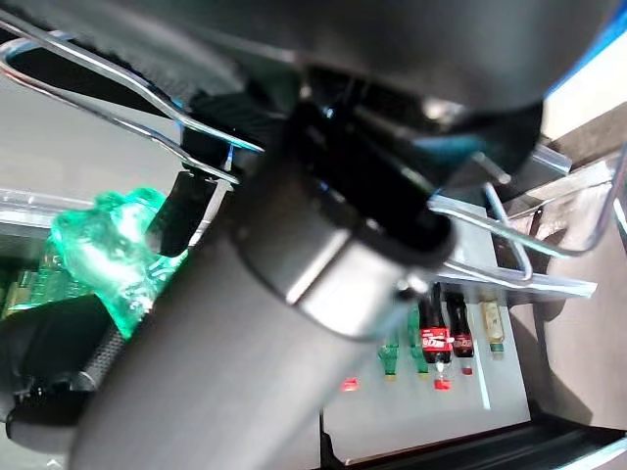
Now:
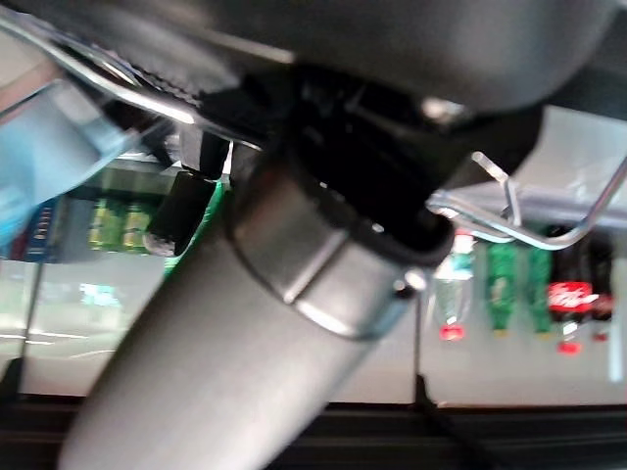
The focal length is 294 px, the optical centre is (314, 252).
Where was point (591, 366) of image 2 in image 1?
[464, 398]
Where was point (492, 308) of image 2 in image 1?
[382, 356]
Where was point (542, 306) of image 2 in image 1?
[419, 349]
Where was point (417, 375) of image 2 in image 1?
[323, 436]
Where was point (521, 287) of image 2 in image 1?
[402, 334]
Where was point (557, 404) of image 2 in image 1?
[444, 440]
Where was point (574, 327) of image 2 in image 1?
[442, 366]
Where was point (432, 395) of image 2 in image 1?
[336, 453]
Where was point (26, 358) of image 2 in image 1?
out of view
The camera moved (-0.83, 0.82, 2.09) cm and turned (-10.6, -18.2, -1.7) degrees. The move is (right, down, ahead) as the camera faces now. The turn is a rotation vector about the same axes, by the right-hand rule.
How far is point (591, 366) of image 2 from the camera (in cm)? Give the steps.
In image 1: (464, 398)
Lens distortion: small
Without the rotation = (464, 398) rotated by (10.6, 18.2, 1.7) degrees = (584, 368)
Shift in x = 584 - 591 = -7 px, too small to triangulate
Estimated depth ≈ 74.9 cm
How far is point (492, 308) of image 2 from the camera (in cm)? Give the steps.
In image 1: (382, 356)
Lens distortion: small
Without the rotation = (382, 356) rotated by (10.6, 18.2, 1.7) degrees = (483, 311)
Shift in x = 483 - 492 = -9 px, too small to triangulate
Estimated depth ≈ 71.8 cm
